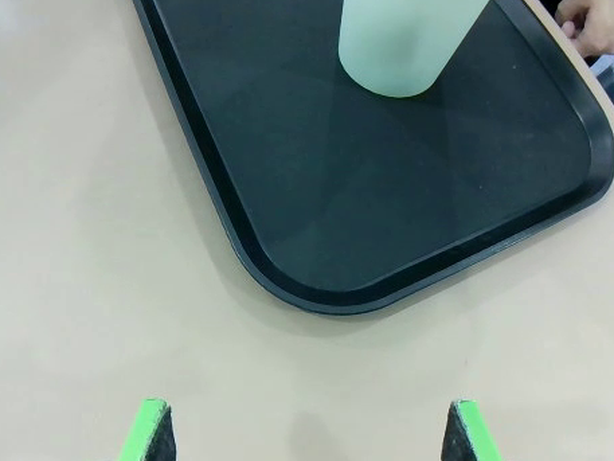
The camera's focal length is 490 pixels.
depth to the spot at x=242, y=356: 24.2 centimetres.
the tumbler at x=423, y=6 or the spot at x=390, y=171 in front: The tumbler at x=423, y=6.
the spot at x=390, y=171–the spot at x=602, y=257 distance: 15.2 centimetres.
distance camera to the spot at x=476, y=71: 30.7 centimetres.
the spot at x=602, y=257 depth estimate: 27.5 centimetres.
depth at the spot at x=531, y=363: 25.0 centimetres.
